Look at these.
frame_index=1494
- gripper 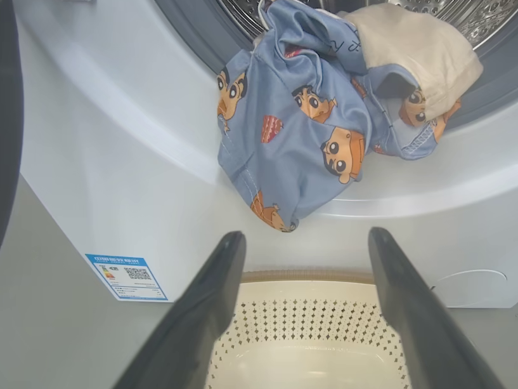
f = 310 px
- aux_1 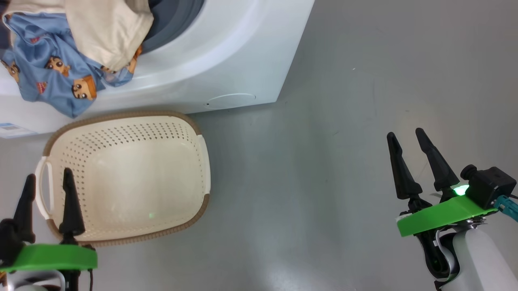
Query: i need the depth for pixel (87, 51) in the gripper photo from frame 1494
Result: The camera is 0.23 m from pixel (87, 51) in the gripper photo from frame 1494.
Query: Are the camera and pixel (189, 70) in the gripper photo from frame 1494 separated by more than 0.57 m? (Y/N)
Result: N.
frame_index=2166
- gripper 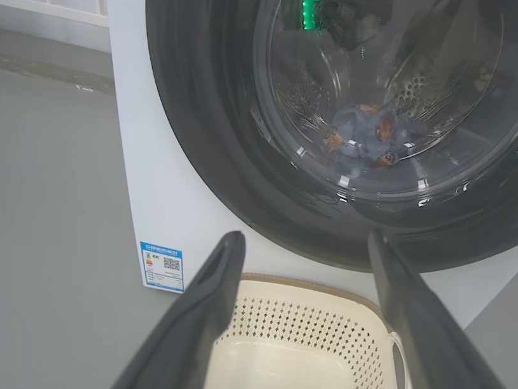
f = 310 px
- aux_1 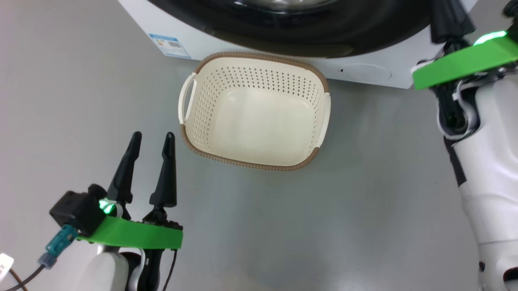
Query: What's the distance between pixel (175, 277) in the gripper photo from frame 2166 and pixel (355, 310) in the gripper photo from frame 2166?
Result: Somewhere around 0.25 m.
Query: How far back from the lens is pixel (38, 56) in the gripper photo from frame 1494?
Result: I'd say 0.22 m.
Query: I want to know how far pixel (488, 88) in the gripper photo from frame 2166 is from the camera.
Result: 0.28 m or so.
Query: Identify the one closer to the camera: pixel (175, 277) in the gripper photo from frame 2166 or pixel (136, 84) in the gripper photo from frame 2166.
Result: Pixel (136, 84) in the gripper photo from frame 2166 is closer.
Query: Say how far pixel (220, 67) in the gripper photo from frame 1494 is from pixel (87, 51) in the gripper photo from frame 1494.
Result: Close to 0.09 m.
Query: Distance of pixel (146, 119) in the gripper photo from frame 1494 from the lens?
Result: The camera is 0.26 m from pixel (146, 119) in the gripper photo from frame 1494.
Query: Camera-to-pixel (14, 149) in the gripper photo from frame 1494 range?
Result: 0.19 m from the camera.
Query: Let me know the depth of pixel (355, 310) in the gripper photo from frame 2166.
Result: The depth is 0.39 m.
